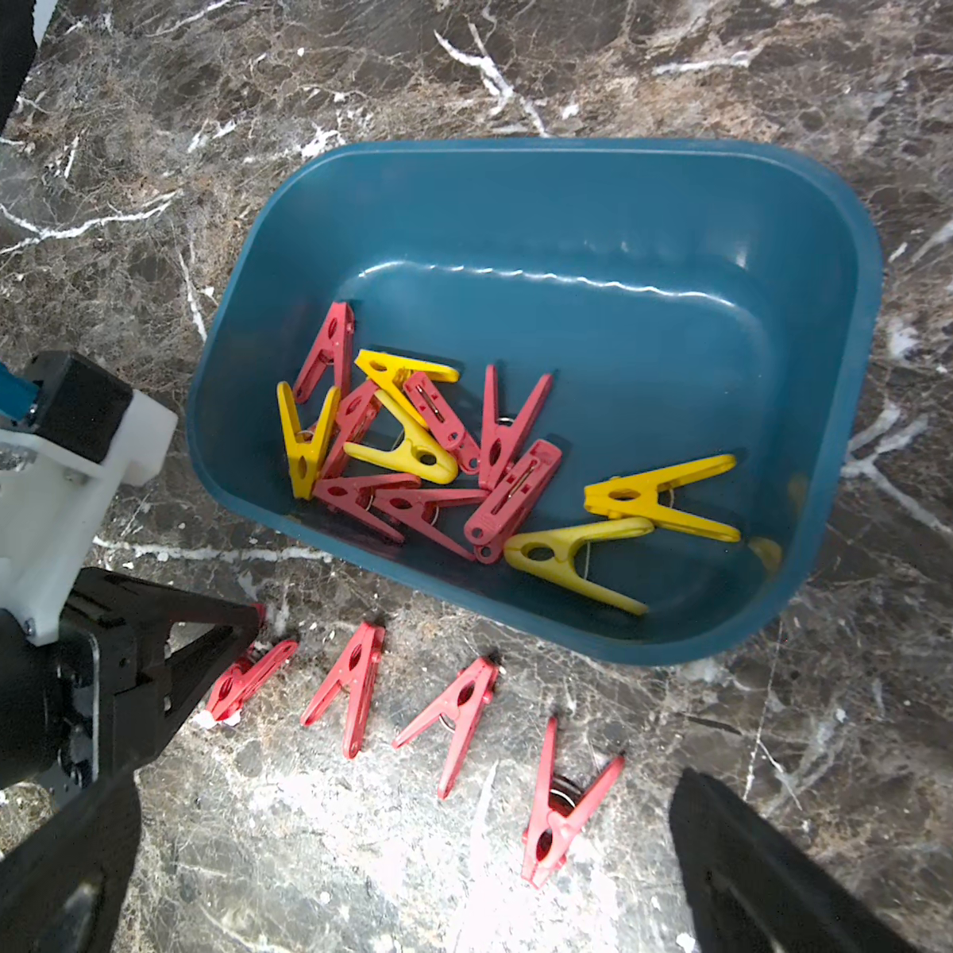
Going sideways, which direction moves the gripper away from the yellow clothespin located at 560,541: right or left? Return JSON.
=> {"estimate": "left"}
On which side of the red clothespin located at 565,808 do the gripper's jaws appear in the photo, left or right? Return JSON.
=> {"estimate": "left"}
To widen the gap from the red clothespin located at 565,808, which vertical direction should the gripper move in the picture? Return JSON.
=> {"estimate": "up"}
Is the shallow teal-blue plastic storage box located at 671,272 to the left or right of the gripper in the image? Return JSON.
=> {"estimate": "right"}
